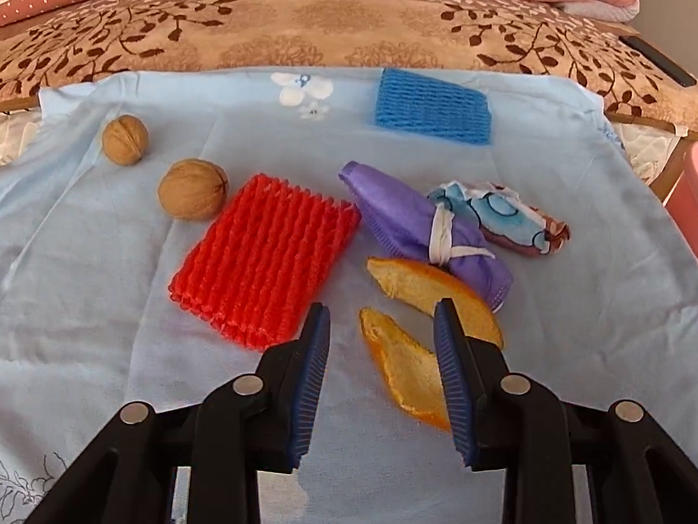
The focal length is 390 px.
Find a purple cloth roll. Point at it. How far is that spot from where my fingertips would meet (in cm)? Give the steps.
Where the fingertips would meet: pixel (380, 314), depth ≈ 13.1 cm
Purple cloth roll: pixel (417, 226), depth ≈ 17.9 cm
Ahead = object depth − fingertip depth = 17.9 − 13.1 = 4.8 cm
Right of the fingertips ≈ 1.7 cm
Down from the fingertips ≈ -2.9 cm
Distance = √(ahead² + right² + down²) = √(4.8² + 1.7² + (-2.9)²) = 5.9 cm
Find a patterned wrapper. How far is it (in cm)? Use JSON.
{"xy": [506, 222], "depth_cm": 20.6}
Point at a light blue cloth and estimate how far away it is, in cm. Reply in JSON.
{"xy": [63, 313], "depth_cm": 14.2}
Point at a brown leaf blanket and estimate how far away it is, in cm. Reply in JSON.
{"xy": [316, 36], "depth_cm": 36.6}
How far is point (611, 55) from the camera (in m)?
0.464
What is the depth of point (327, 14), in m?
0.402
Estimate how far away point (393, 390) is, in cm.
14.1
